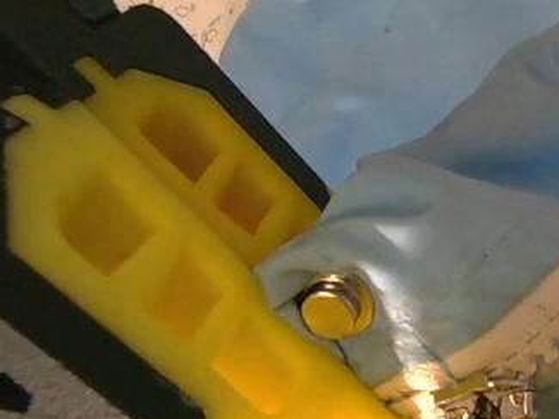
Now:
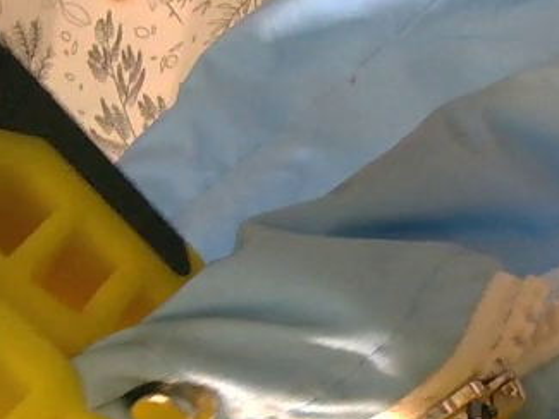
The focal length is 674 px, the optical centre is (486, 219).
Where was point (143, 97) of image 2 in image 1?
hidden
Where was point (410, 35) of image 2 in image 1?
out of view
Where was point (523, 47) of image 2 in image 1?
out of view
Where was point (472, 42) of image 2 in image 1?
out of view
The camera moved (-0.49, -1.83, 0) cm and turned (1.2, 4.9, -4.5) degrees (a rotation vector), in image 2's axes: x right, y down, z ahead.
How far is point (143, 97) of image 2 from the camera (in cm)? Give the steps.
In image 1: hidden, so can't triangulate
Depth ≈ 29.2 cm
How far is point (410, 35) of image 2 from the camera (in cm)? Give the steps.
In image 1: out of view, so can't triangulate
Depth ≈ 24.8 cm
